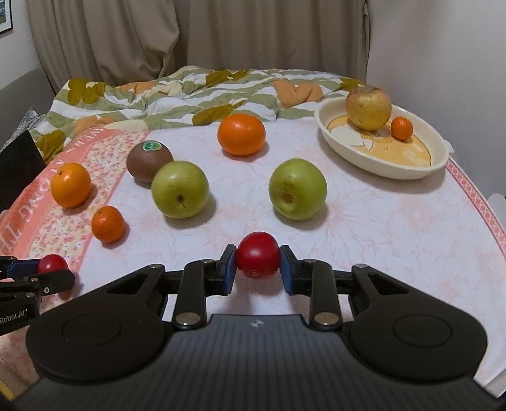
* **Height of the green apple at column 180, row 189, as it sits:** 4.7 centimetres
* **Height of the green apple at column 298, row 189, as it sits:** 4.7 centimetres
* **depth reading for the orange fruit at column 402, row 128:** 29.1 centimetres
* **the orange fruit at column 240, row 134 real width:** 5.7 centimetres
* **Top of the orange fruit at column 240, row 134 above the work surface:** 4.1 centimetres
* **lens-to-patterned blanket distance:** 96.1 centimetres
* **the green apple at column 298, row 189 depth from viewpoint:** 18.6 centimetres
